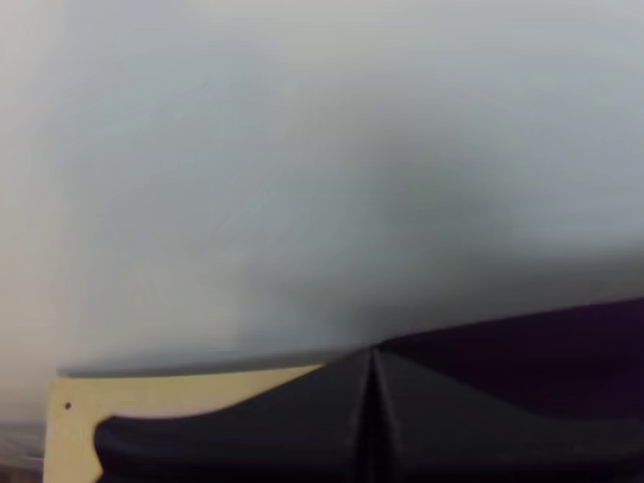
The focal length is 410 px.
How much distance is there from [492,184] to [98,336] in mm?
324

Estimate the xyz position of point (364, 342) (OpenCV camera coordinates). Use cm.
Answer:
(3.7, 8.8, 35.0)

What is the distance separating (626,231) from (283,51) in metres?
0.323

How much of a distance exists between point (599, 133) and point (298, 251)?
0.213m

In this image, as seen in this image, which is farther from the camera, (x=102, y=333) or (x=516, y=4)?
(x=102, y=333)

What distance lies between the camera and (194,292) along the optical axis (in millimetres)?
279

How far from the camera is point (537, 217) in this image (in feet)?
0.876

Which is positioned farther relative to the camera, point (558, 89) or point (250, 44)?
point (558, 89)

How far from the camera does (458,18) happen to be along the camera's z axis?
16.1 centimetres

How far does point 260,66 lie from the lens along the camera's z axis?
17.2cm

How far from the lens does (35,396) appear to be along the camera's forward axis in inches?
14.95

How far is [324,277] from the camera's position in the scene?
28.6cm

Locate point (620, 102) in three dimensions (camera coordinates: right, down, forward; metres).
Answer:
(0.183, -0.090, 0.196)

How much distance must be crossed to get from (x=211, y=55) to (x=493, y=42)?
0.132m

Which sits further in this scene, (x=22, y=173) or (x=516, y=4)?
(x=22, y=173)

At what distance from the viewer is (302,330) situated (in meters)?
0.327

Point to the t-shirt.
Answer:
(588,364)

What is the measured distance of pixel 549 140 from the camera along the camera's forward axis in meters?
0.217
